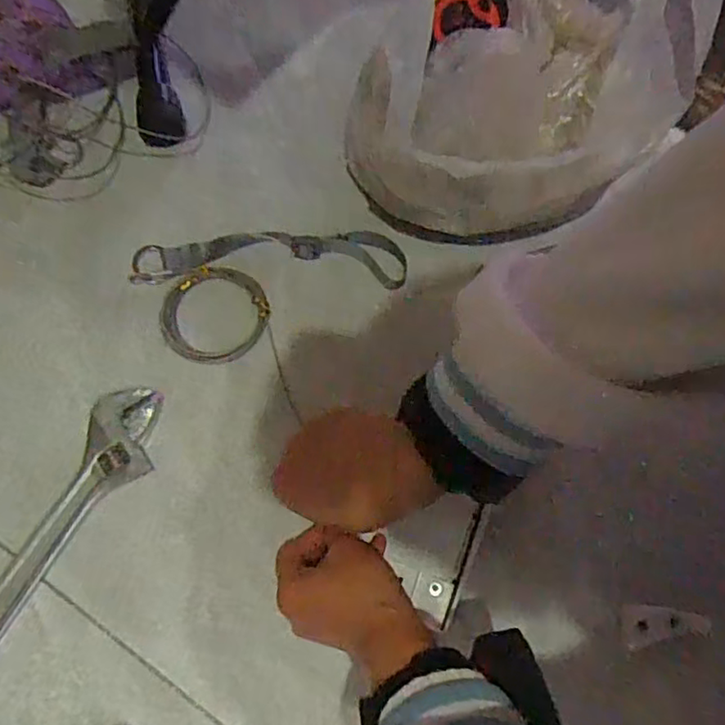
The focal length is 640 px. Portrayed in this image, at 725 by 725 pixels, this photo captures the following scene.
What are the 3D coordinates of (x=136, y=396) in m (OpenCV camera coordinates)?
(-0.173, 0.026, 0.488)

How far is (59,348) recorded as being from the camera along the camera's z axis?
50.6 cm

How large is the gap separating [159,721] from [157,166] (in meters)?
0.433

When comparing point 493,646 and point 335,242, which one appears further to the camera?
point 335,242

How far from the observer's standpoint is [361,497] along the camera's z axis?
0.351 m

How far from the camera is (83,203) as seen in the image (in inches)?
21.64

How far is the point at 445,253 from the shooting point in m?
0.530

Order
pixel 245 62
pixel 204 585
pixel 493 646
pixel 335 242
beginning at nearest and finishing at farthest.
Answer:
pixel 493 646 → pixel 204 585 → pixel 335 242 → pixel 245 62

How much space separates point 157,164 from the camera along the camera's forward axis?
0.553m

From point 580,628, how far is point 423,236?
32.1 cm

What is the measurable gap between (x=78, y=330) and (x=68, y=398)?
0.056 m

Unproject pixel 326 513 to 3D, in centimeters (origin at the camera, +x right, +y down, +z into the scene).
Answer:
(-2.0, 8.6, 36.4)

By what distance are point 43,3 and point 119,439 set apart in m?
0.425

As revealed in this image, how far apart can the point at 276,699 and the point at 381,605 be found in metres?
0.154

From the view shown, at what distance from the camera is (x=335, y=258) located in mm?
522

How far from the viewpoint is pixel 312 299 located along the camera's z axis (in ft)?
1.706

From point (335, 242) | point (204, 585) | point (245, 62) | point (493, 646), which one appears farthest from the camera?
point (245, 62)

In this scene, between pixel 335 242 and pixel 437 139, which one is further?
pixel 335 242

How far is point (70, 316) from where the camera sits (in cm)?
51.6

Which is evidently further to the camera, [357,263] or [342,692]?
[357,263]

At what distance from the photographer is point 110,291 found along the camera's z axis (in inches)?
20.65

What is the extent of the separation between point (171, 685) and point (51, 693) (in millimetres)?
82

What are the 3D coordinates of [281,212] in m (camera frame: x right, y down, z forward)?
(-0.069, -0.129, 0.545)
